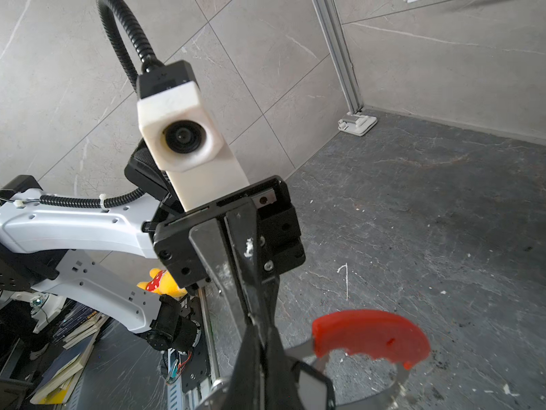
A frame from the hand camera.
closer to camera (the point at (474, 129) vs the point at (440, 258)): the point at (440, 258)
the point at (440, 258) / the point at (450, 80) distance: 352 millimetres
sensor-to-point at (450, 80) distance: 488 millimetres
